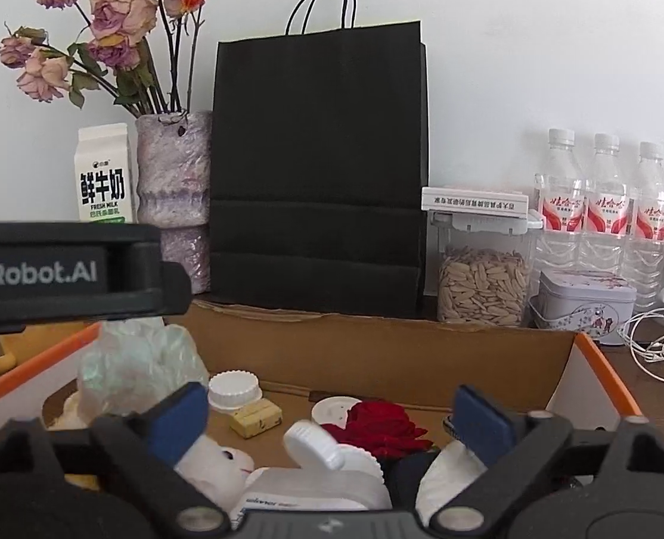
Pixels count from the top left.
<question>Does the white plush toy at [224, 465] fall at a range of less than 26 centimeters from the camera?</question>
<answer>yes</answer>
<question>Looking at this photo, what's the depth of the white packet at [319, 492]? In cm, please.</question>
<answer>roughly 15.7 centimeters</answer>
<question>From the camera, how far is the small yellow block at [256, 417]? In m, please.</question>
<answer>roughly 0.281 meters</answer>
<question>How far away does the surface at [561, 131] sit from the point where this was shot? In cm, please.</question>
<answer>roughly 46.3 centimeters</answer>
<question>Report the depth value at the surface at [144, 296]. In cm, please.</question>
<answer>roughly 8.6 centimeters</answer>
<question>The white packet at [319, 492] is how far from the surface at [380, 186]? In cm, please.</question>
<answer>roughly 35.3 centimeters</answer>
